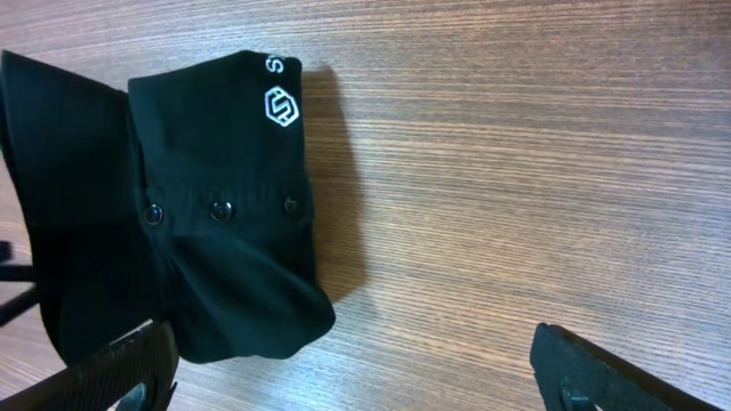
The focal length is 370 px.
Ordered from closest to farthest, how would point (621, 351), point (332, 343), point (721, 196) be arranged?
1. point (721, 196)
2. point (621, 351)
3. point (332, 343)

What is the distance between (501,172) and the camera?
0.221m

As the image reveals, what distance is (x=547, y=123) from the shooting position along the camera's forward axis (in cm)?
21.0

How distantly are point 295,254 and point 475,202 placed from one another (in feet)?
0.372

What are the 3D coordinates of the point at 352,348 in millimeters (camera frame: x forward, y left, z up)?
(267, 7, -104)

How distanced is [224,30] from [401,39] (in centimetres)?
13.5

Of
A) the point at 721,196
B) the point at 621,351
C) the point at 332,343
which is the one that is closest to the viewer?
the point at 721,196

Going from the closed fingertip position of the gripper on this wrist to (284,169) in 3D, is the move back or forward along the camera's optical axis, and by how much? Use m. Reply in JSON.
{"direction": "forward", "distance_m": 0.114}

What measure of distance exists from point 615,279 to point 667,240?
0.033 m

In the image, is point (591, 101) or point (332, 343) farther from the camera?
point (332, 343)

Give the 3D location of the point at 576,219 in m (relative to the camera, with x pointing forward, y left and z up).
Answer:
(0.211, -0.123, -0.009)

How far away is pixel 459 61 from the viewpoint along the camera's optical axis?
0.222 meters

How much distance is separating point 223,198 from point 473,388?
198 millimetres

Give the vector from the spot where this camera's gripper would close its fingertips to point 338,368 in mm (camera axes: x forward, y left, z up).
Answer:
(177, 17, -86)

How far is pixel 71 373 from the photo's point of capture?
0.208ft

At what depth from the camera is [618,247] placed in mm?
205

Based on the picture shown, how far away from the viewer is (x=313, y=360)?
0.914ft

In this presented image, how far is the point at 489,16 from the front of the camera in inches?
8.41

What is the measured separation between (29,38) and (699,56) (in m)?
0.508

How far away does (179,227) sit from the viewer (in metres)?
0.211

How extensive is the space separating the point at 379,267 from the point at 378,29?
15.6 centimetres

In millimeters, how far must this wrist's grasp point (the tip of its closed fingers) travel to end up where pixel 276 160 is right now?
136

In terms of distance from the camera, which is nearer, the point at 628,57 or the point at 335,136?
the point at 628,57

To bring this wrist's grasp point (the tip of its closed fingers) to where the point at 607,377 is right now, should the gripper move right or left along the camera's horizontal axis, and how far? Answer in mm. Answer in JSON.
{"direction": "right", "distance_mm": 46}

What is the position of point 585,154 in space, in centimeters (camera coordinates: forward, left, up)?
(20.6, -12.5, 2.8)

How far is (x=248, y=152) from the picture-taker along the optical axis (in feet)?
0.676
